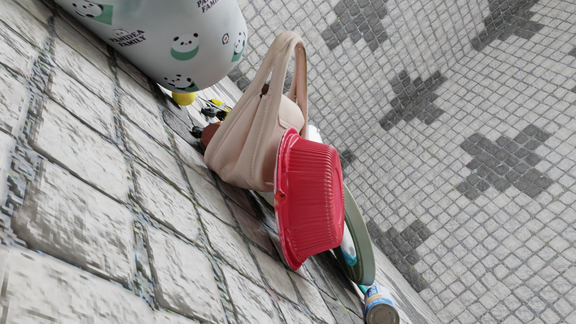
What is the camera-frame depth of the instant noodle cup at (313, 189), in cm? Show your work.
Opposite edges: (295, 128), (294, 270)
Physical size parallel to the image plane ≈ 19.0 cm
Apparent size = √((295 − 294)² + (270 − 128)²) = 142 px
Focal length ≈ 410 px
Distance from the camera = focal length × physical size ÷ apparent size = 410 × 19.0 ÷ 142 = 54.9 cm
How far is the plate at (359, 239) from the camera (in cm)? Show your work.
Opposite edges: (343, 185), (368, 286)
Physical size parallel to the image plane ≈ 20.6 cm
Apparent size = √((368 − 343)² + (286 − 185)²) = 104 px
Distance from the camera = focal length × physical size ÷ apparent size = 410 × 20.6 ÷ 104 = 81.2 cm
